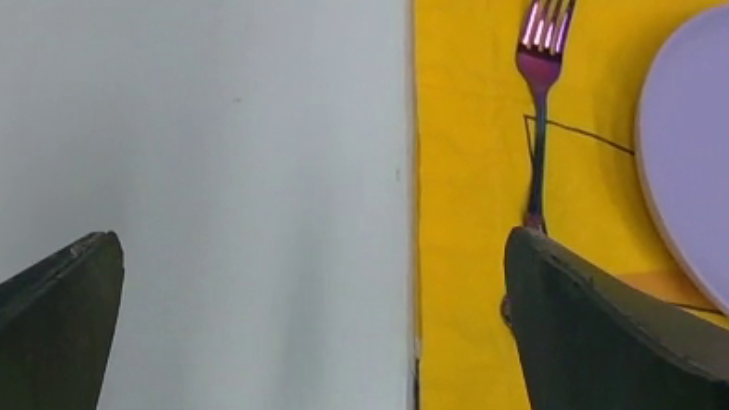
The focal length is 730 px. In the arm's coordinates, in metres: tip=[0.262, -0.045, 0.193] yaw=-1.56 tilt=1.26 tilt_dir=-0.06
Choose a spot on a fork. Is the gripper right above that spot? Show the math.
Fork: pixel (553, 2)
Going straight down, the gripper lands at: (229, 354)
Error right in the image ≈ 0.169 m
Error up in the image ≈ 0.190 m
Image right, in the arm's axes = (cos(yaw), sin(yaw)) = (cos(-1.56), sin(-1.56)) = (0.011, -1.000)
Image up, in the arm's axes = (-sin(yaw), cos(yaw)) = (1.000, 0.011)
Move = error right × image right + error up × image up = 0.169 × (0.011, -1.000) + 0.190 × (1.000, 0.011) = (0.192, -0.167) m
Target = tip + move = (0.262, -0.045) + (0.192, -0.167) = (0.454, -0.212) m
Distance to move = √(0.192² + (-0.167)²) = 0.254 m
Lined up (within 0.02 m)? 0.254 ≥ 0.02, so no
